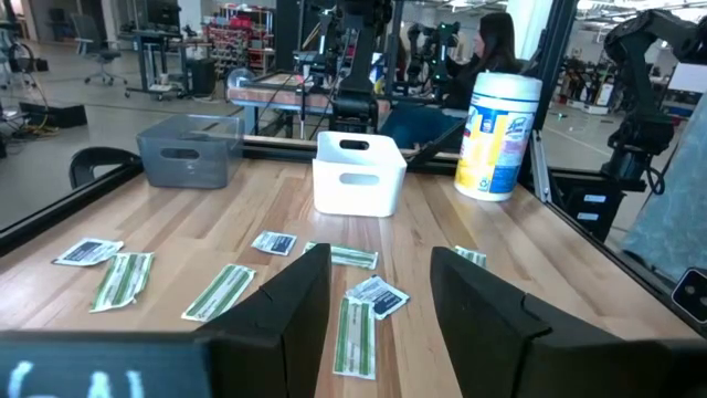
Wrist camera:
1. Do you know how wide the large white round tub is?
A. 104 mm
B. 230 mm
A
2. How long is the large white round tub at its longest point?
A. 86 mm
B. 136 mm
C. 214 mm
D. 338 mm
C
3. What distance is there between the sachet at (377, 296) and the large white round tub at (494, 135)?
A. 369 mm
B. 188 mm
A
